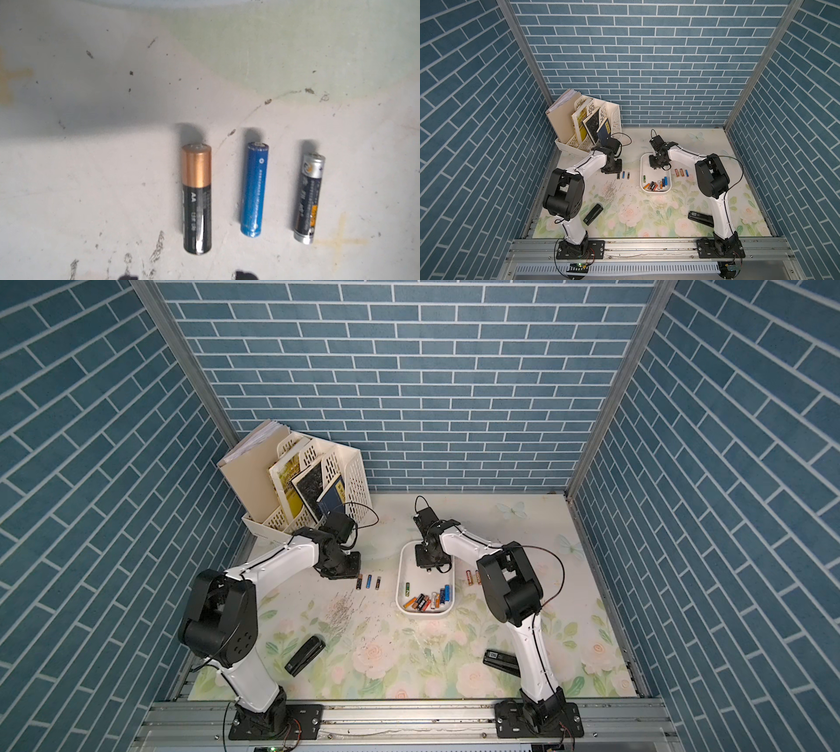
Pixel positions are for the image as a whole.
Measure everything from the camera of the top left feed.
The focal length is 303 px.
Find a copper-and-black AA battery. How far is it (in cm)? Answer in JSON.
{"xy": [197, 200], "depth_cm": 14.0}
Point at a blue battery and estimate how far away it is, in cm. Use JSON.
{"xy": [254, 189], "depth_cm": 14.6}
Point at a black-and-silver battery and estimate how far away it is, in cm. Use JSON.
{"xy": [309, 200], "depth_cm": 14.9}
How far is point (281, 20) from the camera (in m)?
0.141
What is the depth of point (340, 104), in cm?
15.1
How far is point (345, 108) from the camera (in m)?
0.152
